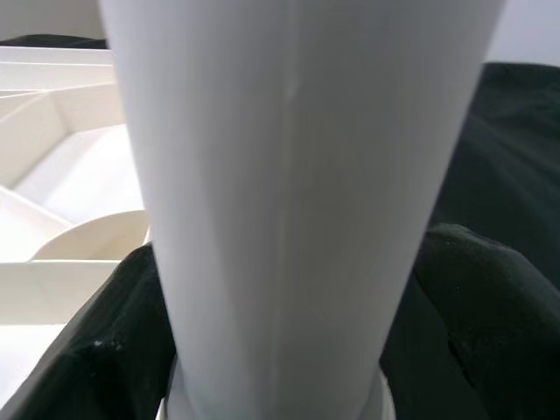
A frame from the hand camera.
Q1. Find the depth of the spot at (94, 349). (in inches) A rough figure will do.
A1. 2 in

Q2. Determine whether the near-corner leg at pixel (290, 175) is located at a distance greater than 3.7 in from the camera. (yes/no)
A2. no

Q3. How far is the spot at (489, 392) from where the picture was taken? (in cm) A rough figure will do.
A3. 6 cm

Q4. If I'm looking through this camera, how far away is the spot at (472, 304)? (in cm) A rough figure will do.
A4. 7 cm

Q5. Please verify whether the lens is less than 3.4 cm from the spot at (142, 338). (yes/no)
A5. no

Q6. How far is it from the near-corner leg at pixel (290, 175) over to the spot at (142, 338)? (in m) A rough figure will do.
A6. 0.04 m

